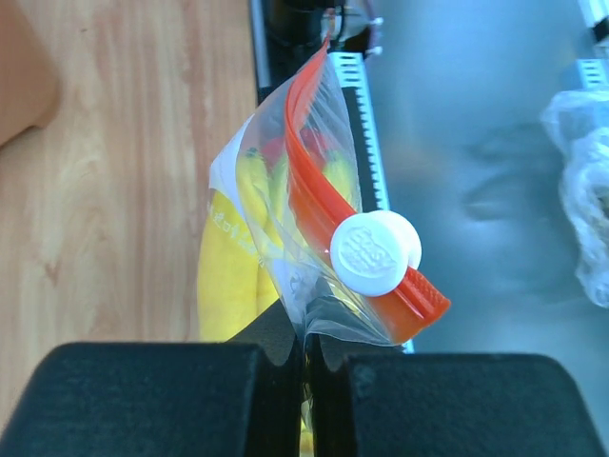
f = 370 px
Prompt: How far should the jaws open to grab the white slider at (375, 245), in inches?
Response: 0.6 inches

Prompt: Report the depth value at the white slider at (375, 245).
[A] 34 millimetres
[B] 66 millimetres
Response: [B] 66 millimetres

